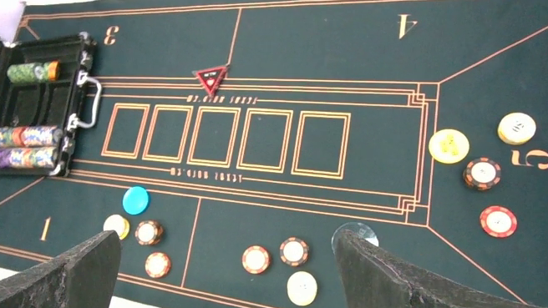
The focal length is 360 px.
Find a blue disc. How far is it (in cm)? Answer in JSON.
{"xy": [134, 200], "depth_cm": 63.8}
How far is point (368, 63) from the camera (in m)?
0.581
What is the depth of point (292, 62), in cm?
62.1
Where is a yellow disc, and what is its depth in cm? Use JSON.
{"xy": [447, 142], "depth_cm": 51.4}
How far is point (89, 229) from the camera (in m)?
0.657
